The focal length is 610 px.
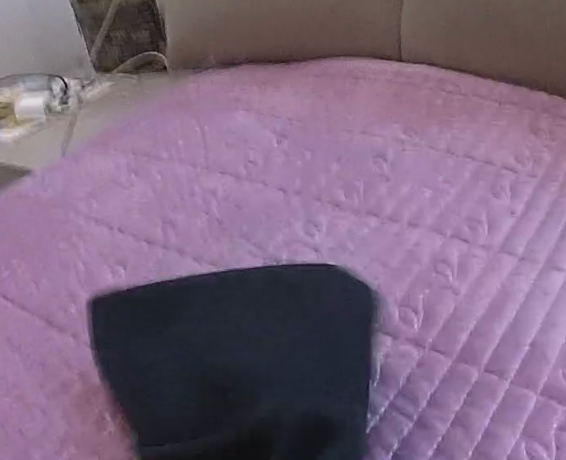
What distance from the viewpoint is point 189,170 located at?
34.3 centimetres

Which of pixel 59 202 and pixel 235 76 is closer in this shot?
pixel 59 202

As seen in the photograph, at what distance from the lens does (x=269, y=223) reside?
0.924ft

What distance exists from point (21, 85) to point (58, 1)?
0.295m

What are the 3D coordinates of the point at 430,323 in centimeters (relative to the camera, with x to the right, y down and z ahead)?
(5.3, 3.2, 21.2)

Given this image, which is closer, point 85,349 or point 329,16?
point 85,349

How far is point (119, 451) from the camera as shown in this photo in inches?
7.10

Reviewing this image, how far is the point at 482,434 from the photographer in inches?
6.60

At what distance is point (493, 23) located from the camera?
1.185 ft

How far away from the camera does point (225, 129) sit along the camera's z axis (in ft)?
1.258

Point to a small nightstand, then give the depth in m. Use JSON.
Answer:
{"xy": [1, 154], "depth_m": 0.790}

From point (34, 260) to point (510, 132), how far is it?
26.1 centimetres

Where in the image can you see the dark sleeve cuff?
(239, 351)

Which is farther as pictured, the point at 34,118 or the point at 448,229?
the point at 34,118

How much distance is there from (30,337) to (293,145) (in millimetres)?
178

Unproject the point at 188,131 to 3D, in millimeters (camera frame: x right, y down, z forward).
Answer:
(-61, -64, 391)

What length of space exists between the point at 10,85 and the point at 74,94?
0.120 meters

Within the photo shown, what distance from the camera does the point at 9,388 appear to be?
0.215 meters

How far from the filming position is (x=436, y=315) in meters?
0.214
